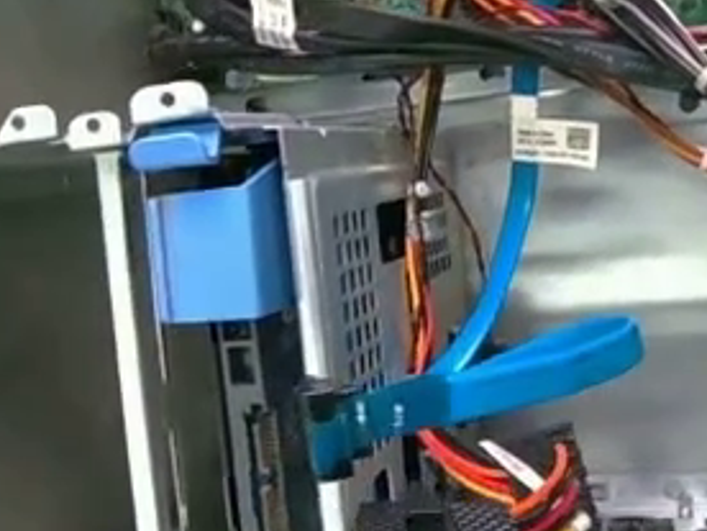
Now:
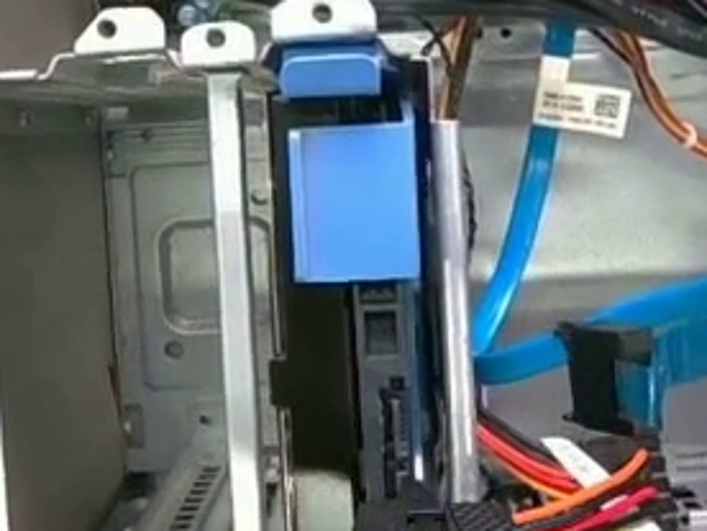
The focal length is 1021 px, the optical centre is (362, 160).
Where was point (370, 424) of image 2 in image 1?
[238, 444]
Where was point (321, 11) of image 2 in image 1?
[167, 98]
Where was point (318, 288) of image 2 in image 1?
[187, 327]
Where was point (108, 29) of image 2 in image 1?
[19, 123]
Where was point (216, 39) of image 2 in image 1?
[93, 126]
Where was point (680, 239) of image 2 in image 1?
out of view
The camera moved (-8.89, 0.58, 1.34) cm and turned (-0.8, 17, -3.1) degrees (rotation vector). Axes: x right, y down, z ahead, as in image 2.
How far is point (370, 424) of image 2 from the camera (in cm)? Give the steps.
Same point in image 1: (238, 444)
Lens distortion: small
Without the rotation = (238, 444) rotated by (0.8, -17, 3.1) degrees = (-106, 437)
Disparity in x = -106 − 370 = -476 px
Pixels from centre = -106 − 362 = -468 px
Depth = (focal length × move right − pixels from centre × move ahead) ÷ disparity = (1021 × (-8.89) − (-468) × 1.34) ÷ (-476) = (-9076.69 − (-627.12)) ÷ (-476) = -8449.57 ÷ (-476) = 17.8 cm
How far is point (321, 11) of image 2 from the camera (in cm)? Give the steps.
Same point in image 1: (167, 98)
Lens distortion: small
Without the rotation = (167, 98) rotated by (0.8, -17, 3.1) degrees = (-172, 55)
Disparity in x = -172 − 321 = -493 px
Pixels from centre = -172 − 362 = -534 px
Depth = (focal length × move right − pixels from centre × move ahead) ÷ disparity = (1021 × (-8.89) − (-534) × 1.34) ÷ (-493) = (-9076.69 − (-715.56)) ÷ (-493) = -8361.13 ÷ (-493) = 17.0 cm
